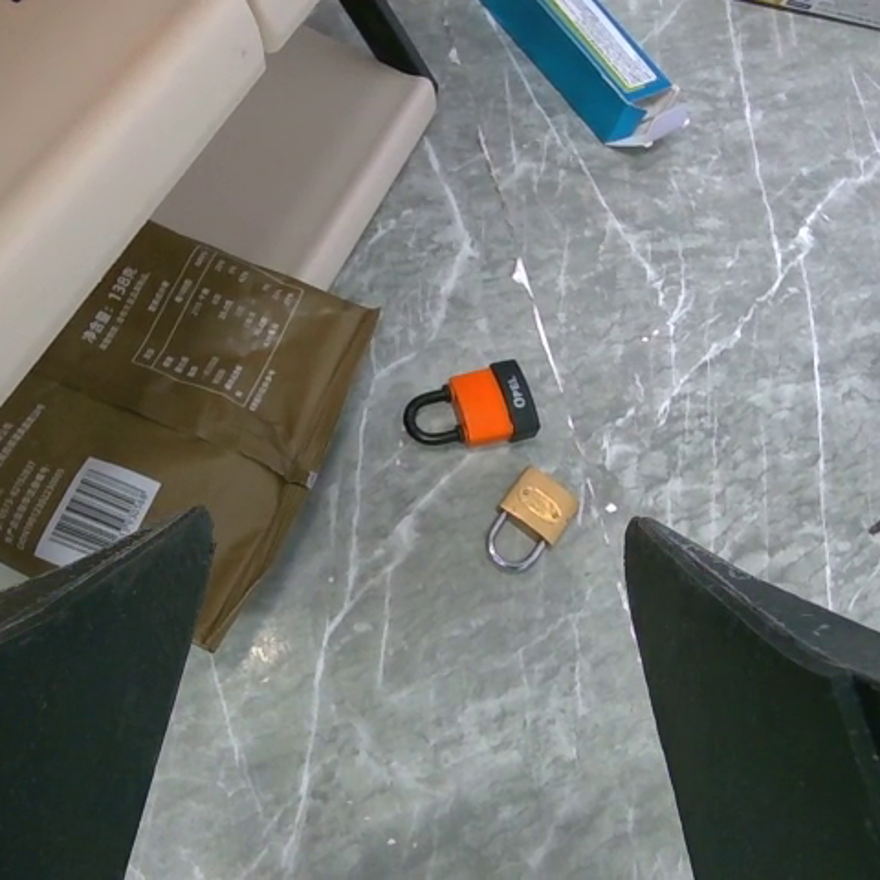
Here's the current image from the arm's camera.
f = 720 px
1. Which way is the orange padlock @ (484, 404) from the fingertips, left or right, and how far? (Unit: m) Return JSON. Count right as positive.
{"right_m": 0.026}
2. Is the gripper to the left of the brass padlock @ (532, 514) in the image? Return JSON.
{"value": true}
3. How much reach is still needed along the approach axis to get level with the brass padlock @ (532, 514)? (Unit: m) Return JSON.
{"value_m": 0.140}
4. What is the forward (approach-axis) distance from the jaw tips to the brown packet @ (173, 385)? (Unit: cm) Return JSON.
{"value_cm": 15.7}
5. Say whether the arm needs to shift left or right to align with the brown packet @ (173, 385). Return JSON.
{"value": "left"}
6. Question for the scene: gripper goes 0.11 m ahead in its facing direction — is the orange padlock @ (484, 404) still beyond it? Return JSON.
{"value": true}
